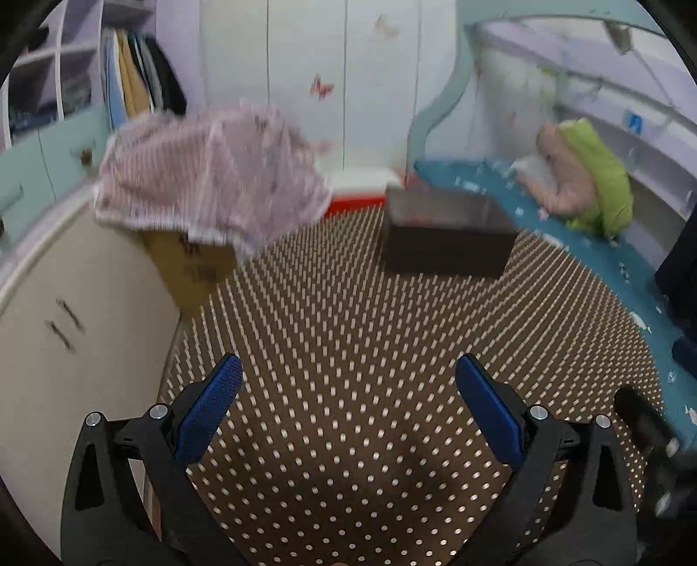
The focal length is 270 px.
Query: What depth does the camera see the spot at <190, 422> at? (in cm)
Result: 6.5
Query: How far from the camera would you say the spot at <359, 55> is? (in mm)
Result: 1015
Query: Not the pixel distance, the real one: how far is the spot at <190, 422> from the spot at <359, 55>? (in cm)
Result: 153.7
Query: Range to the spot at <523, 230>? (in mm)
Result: 364
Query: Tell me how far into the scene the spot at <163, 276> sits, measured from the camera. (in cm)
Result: 91.3
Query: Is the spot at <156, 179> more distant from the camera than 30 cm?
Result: yes
